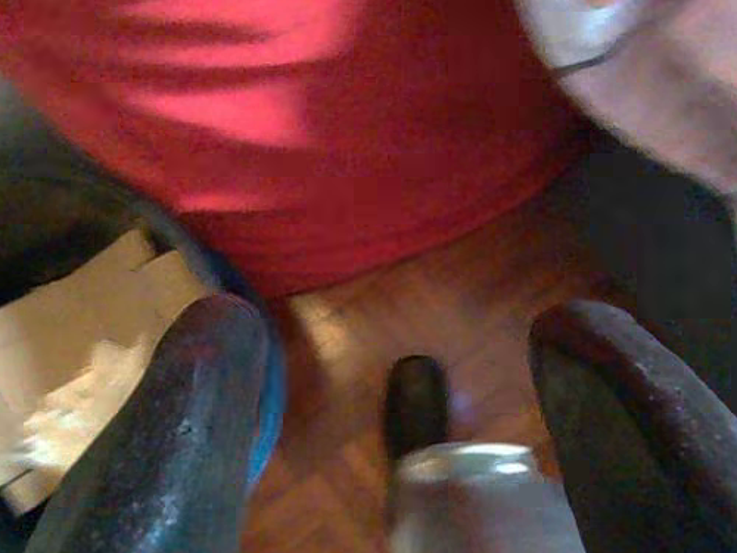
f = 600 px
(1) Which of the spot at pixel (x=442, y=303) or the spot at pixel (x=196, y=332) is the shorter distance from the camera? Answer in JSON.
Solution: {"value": "spot at pixel (x=196, y=332)"}
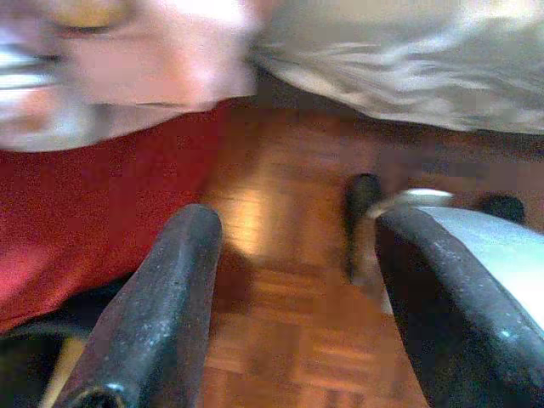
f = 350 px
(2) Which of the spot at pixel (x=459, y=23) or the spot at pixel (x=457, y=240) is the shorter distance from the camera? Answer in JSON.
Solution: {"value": "spot at pixel (x=457, y=240)"}
